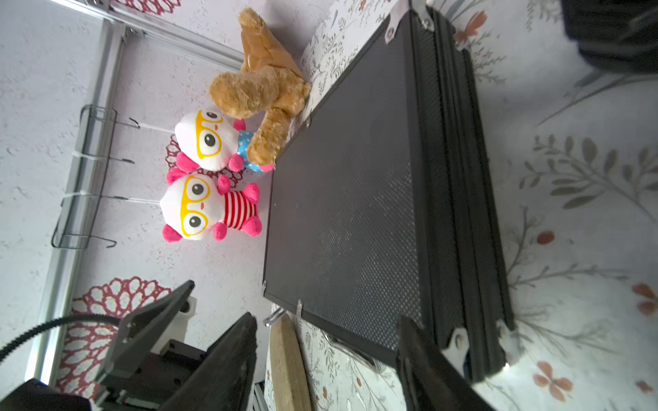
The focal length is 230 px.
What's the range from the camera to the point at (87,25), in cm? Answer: 46.1 cm
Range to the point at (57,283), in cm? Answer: 39.5 cm
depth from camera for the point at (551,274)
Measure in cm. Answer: 11.7 cm
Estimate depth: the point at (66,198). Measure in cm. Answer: 40.6 cm
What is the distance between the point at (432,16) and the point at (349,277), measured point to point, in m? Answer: 0.172 m
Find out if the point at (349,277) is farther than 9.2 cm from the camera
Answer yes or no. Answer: Yes
